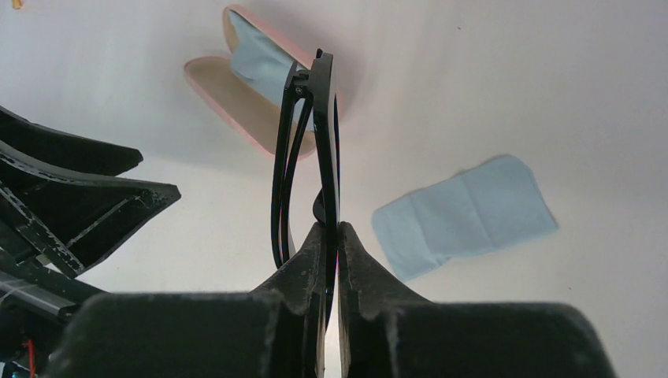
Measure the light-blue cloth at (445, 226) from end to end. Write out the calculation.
True size ~ 13.5 cm
Edges: (384, 251), (538, 189)
Apparent size = sqrt((538 - 384)**2 + (251 - 189)**2) = 166 px
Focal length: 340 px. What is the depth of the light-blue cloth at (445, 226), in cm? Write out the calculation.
Depth = focal length * true size / apparent size = 340 * 13.5 / 166 = 27.7 cm
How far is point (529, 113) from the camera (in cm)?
27.5
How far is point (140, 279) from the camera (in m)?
0.39
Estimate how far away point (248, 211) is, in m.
0.35
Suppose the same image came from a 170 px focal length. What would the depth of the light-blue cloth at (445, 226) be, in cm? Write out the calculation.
Depth = focal length * true size / apparent size = 170 * 13.5 / 166 = 13.8 cm
